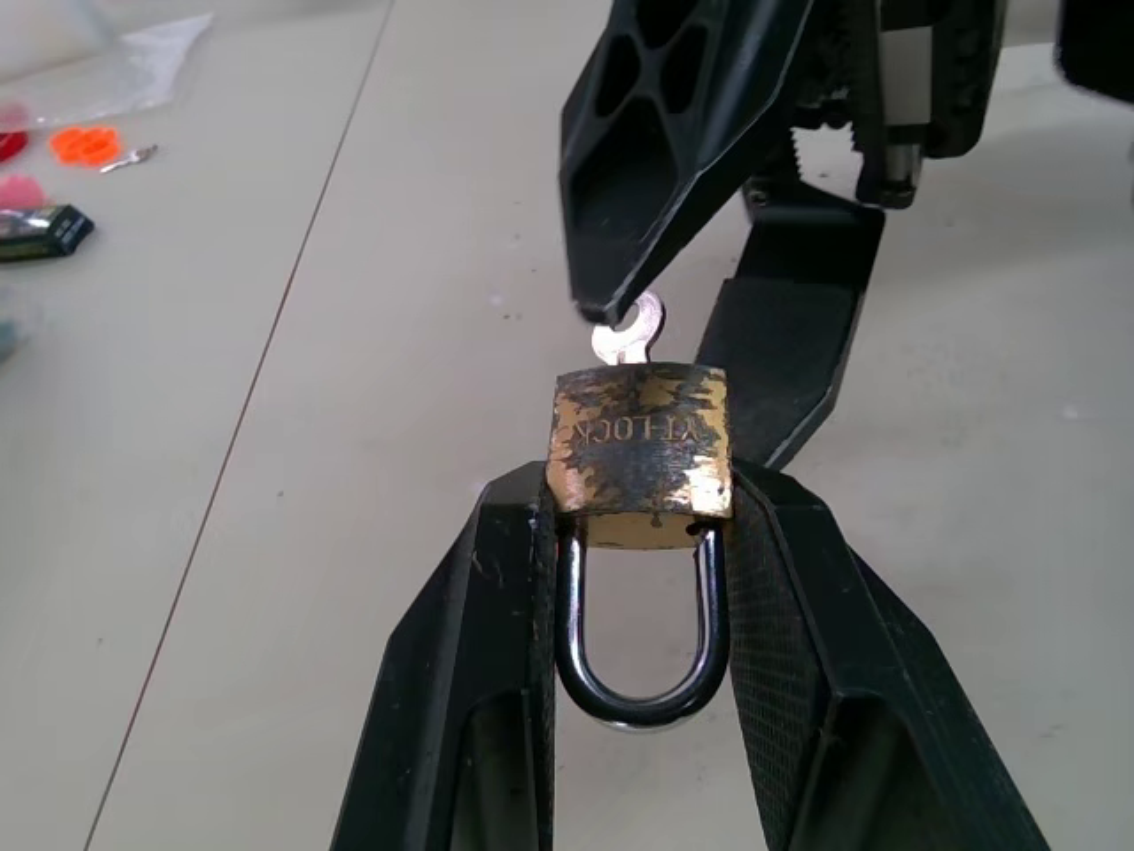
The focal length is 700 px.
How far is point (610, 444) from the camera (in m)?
0.093
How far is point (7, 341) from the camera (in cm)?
32.1
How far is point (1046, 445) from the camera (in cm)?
20.7
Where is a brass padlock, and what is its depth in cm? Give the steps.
Location: (640, 477)
Edge pixels: (631, 327), (651, 728)
Size in the image = sqrt((651 - 631)**2 + (728 - 327)**2) = 401 px
Real size ~ 5.4 cm
Depth = focal length * real size / size in the image = 700 * 5.4 / 401 = 9.4 cm
